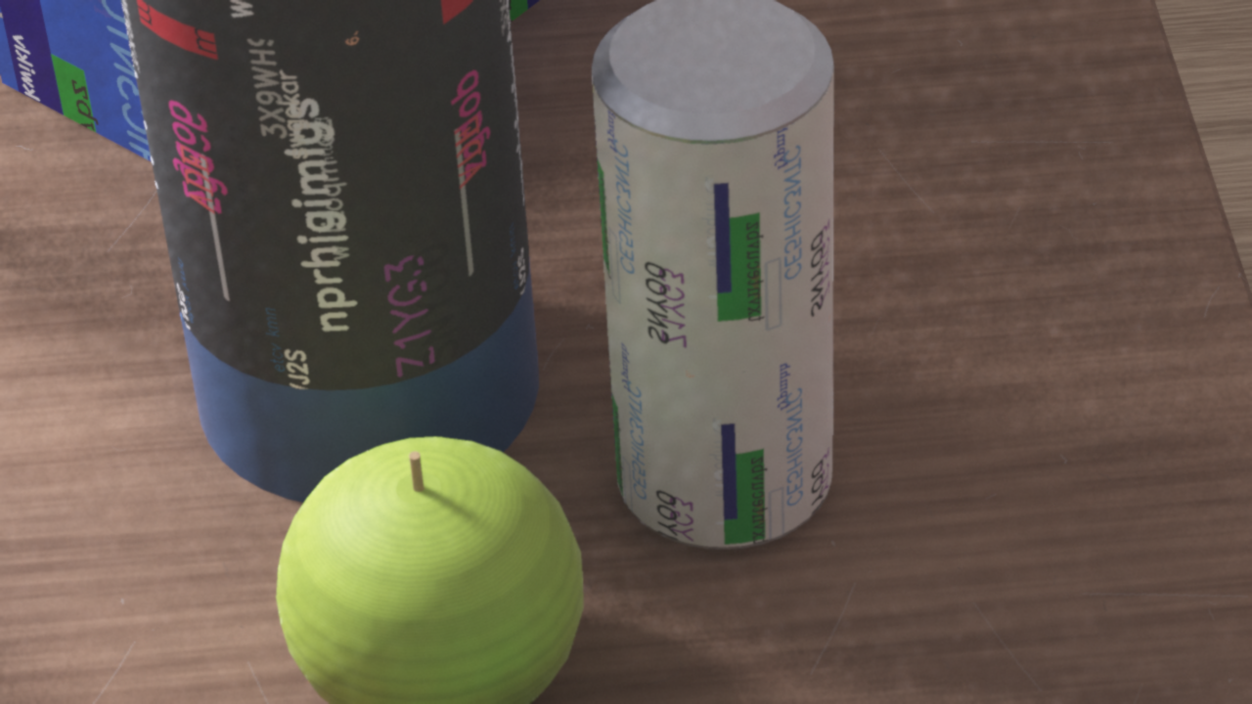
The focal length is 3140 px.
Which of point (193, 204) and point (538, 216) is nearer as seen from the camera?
point (193, 204)

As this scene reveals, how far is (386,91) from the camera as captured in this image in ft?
2.274

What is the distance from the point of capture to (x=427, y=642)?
678 mm

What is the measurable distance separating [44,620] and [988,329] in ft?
0.825

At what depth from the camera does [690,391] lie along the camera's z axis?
0.721 metres

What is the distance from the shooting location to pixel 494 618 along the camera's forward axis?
0.681 m

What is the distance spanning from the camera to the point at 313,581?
0.687m

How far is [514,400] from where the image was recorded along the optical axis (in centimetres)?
78.4

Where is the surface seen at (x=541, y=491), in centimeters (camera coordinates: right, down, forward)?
(-1.9, 3.1, 70.4)

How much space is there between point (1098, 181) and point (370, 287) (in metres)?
0.230

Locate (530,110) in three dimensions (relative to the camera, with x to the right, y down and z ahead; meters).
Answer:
(-0.027, -0.068, 0.890)

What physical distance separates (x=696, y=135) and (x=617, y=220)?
39mm

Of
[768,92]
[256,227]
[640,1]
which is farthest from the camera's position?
[640,1]

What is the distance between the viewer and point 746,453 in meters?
0.733

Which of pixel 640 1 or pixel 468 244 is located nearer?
pixel 468 244

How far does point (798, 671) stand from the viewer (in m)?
0.730

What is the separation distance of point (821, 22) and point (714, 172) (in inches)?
9.80
